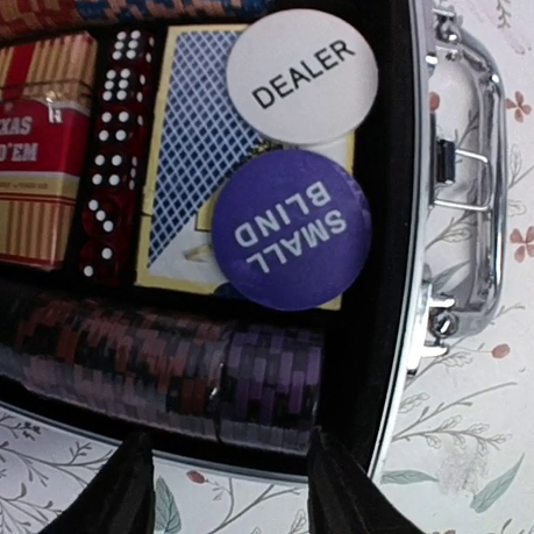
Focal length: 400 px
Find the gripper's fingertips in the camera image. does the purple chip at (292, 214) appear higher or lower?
higher
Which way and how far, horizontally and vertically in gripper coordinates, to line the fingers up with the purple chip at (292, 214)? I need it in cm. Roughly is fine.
2 cm right and 5 cm up
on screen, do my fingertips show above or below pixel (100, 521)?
above
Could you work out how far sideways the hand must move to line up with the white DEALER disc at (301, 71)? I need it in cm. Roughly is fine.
2 cm right
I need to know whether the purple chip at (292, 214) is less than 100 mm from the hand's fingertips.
yes
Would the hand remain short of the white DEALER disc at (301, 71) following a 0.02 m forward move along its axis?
yes
